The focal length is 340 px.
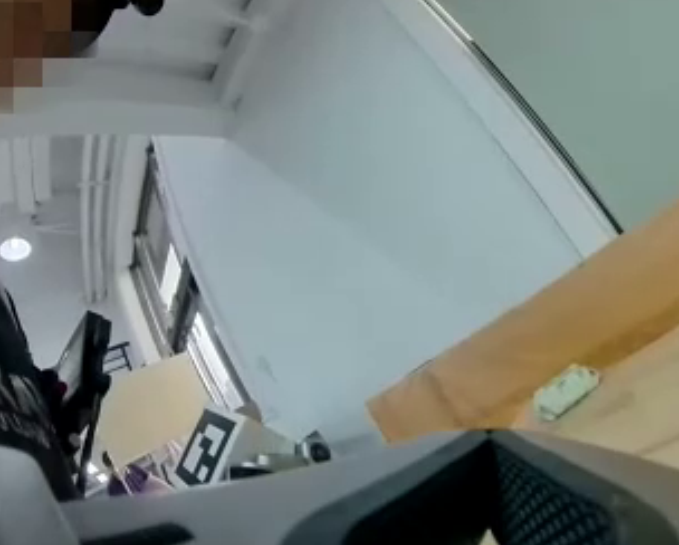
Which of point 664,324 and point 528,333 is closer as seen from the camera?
point 664,324

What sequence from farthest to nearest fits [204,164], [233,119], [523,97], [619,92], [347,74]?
[204,164] → [233,119] → [347,74] → [523,97] → [619,92]

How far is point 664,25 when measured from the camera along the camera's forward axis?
1.700 ft

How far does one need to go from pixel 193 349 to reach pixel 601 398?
13.917 ft

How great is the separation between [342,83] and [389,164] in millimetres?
426

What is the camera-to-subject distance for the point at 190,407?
115.62 inches

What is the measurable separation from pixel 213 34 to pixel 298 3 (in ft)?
1.645

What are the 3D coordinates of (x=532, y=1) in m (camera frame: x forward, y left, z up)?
(0.809, -0.552, 0.937)

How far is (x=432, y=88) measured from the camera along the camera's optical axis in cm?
100.9

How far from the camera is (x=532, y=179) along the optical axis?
2.616 ft

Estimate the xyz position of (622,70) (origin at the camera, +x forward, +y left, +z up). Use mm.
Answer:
(647, -764, 624)

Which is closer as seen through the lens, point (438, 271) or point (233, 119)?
point (438, 271)

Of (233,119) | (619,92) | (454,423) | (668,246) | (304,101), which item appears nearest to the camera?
(668,246)

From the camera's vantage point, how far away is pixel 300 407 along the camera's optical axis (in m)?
2.008

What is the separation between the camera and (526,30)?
2.782ft

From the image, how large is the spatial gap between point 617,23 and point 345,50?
1.026 m

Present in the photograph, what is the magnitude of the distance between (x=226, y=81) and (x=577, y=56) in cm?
171.5

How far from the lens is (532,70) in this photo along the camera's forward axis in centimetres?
85.8

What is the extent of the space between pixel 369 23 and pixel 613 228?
1175mm

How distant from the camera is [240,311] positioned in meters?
2.281

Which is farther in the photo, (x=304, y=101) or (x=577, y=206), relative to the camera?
(x=304, y=101)

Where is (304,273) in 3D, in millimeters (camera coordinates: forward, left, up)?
(1674, 162, -5)

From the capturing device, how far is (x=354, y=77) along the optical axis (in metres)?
1.254
